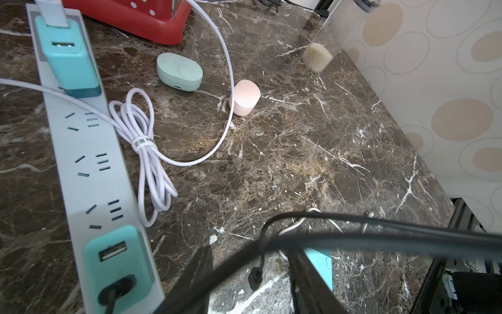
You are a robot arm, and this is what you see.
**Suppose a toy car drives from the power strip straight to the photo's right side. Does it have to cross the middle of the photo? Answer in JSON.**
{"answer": "yes"}

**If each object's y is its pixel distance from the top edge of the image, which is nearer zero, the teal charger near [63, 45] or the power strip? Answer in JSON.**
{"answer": "the teal charger"}

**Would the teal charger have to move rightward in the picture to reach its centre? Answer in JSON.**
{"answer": "yes"}

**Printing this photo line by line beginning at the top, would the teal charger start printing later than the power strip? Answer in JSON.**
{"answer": "no"}

